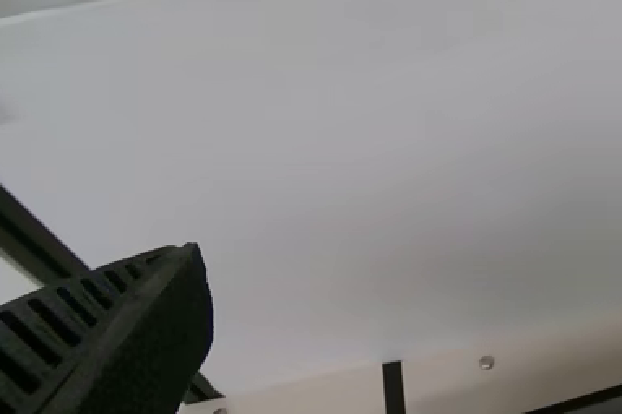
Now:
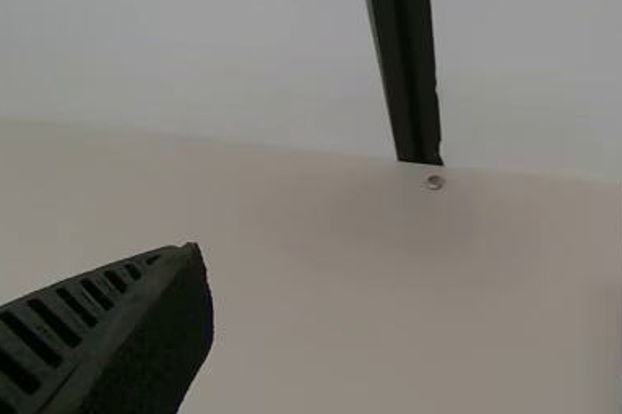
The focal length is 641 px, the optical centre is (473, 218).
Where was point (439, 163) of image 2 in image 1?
[219, 395]
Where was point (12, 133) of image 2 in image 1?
out of view
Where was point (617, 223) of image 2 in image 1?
[377, 401]
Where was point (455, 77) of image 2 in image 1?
hidden
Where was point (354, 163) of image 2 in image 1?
out of view
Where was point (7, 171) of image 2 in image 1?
out of view
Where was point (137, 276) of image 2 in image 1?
on the gripper
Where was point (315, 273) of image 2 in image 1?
out of view
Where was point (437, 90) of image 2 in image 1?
hidden
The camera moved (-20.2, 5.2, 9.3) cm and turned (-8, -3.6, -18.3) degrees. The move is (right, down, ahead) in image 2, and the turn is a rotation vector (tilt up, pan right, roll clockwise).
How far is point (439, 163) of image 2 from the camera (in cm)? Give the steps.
In image 1: (219, 395)
Lens distortion: small
With the camera's turn undone = (219, 395) rotated by (8, 3.6, 18.3) degrees = (242, 222)
Shift in x = 242 − 439 = -197 px
Pixels from centre = 242 − 473 = -231 px
Depth = (focal length × move right − pixels from centre × move ahead) / shift = (641 × (-20.2) − (-231) × 9.3) / (-197) = (-12948.2 − (-2148.3)) / (-197) = -10799.9 / (-197) = 54.8 cm
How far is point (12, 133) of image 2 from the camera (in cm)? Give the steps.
In image 1: out of view, so can't triangulate
Estimated depth ≈ 56.9 cm
